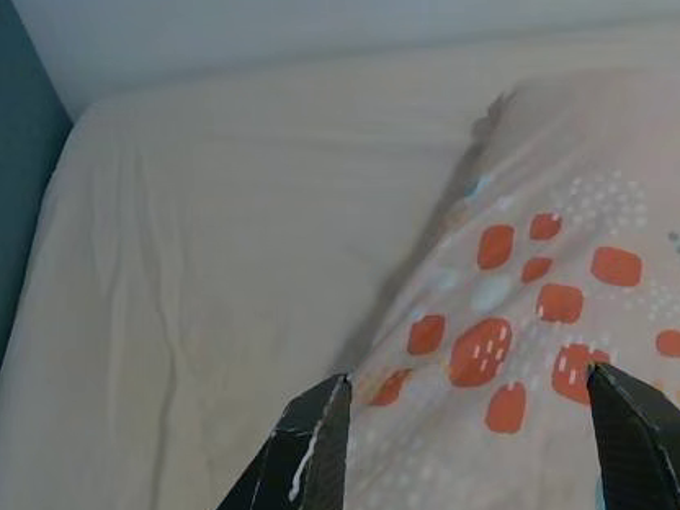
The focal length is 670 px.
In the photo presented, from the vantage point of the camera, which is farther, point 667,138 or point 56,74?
point 56,74

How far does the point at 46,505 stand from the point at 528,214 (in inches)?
14.59

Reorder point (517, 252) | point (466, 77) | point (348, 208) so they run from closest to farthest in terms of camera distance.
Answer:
point (517, 252) → point (348, 208) → point (466, 77)

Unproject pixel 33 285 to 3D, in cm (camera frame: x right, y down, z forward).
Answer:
(-26.5, 2.7, 61.0)

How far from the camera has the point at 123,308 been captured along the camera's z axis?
588 mm

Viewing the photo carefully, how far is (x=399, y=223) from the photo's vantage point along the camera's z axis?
63.3 centimetres

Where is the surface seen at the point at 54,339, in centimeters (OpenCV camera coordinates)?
(-22.9, 6.9, 56.3)

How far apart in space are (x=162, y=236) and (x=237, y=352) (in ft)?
0.554

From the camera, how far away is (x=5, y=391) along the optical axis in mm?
526

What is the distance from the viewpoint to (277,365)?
0.528 metres

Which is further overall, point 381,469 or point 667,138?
point 667,138

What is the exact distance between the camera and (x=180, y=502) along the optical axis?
44.7 cm

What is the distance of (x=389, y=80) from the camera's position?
32.20 inches

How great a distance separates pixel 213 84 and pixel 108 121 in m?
0.131

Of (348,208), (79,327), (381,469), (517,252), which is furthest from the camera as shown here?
(348,208)

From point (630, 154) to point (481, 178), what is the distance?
107 millimetres

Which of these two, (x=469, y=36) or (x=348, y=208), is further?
(x=469, y=36)

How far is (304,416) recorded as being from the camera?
0.096 meters

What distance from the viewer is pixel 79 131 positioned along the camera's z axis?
790mm

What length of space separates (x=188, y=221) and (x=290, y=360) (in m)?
0.208

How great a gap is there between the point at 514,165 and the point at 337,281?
192 millimetres

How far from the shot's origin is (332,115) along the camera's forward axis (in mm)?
782

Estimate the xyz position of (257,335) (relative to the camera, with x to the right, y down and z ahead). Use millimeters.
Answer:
(-66, 67, 552)
